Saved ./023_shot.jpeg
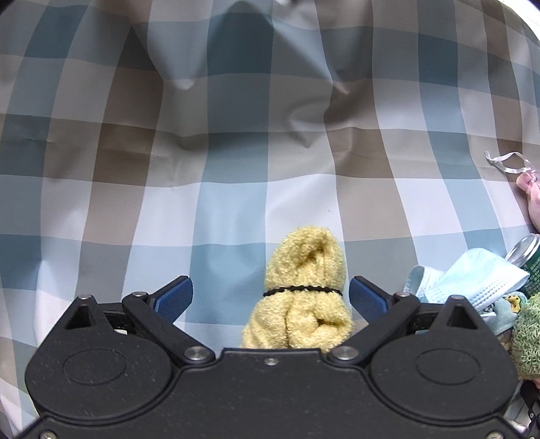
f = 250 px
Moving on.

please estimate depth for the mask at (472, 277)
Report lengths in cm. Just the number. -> 11.2
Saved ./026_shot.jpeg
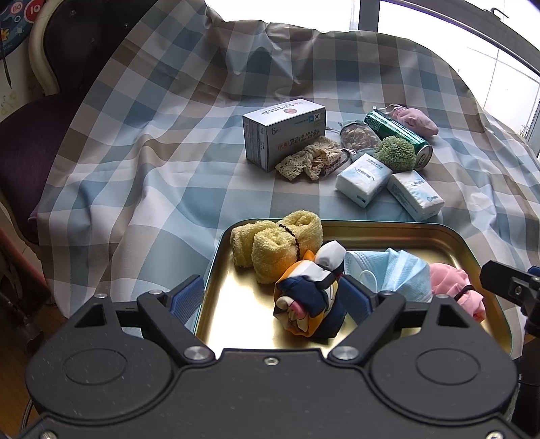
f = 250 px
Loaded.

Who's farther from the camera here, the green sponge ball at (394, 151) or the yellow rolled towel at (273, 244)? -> green sponge ball
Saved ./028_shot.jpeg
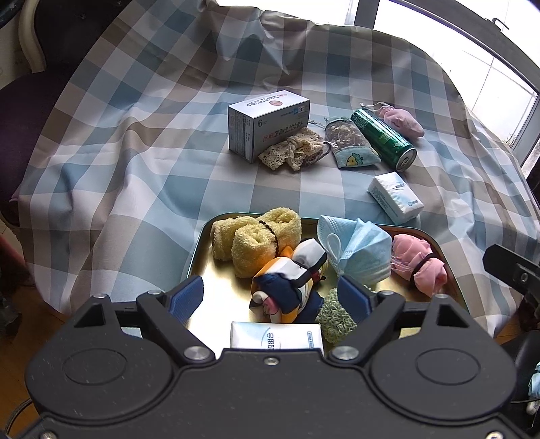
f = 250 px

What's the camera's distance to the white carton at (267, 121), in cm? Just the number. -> 33.4
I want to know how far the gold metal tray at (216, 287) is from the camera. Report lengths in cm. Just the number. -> 25.2
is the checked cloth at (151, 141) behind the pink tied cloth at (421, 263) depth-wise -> Yes
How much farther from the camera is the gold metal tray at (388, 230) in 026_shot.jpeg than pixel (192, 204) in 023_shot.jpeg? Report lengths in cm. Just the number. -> 6.4
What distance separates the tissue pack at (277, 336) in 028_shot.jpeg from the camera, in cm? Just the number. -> 17.8
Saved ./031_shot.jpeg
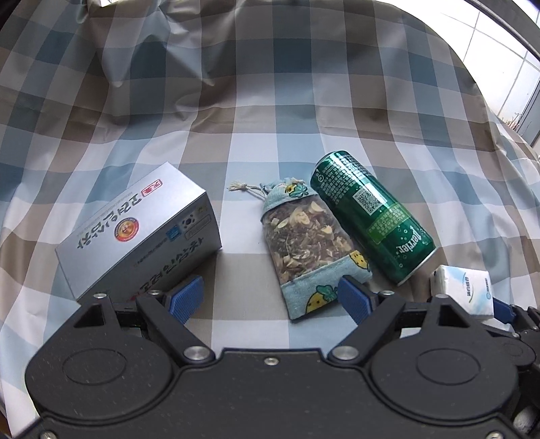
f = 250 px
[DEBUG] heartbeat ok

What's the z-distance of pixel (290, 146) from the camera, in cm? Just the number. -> 33.3
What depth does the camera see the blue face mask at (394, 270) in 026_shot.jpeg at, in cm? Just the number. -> 19.3
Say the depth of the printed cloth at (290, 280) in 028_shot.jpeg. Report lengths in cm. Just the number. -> 20.7
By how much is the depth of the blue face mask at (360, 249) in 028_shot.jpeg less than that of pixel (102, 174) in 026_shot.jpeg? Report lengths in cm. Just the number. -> 17.4
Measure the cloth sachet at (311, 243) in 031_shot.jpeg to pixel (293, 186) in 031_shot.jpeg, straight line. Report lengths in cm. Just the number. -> 5.7
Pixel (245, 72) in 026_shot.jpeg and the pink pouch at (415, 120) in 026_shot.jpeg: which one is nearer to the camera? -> pink pouch at (415, 120) in 026_shot.jpeg
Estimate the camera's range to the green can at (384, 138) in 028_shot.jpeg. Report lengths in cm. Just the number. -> 39.5
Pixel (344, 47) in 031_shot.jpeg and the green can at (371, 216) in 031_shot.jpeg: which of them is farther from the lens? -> pixel (344, 47) in 031_shot.jpeg
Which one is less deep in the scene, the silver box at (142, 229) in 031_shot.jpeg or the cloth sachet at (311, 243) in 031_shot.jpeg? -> silver box
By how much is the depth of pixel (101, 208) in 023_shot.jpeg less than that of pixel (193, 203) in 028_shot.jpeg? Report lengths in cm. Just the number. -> 10.3
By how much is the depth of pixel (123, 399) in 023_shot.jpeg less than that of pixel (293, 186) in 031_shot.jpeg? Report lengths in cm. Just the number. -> 19.6
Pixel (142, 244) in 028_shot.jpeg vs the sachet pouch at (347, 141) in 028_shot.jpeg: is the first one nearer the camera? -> Yes
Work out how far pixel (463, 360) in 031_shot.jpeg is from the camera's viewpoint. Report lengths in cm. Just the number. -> 4.5
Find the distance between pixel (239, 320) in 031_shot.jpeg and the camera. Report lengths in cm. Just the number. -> 19.8
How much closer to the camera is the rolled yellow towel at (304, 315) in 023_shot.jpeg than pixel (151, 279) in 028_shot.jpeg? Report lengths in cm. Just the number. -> 7.7
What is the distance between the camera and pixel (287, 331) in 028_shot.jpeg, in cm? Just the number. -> 18.2
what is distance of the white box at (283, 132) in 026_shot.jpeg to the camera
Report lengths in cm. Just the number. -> 34.2
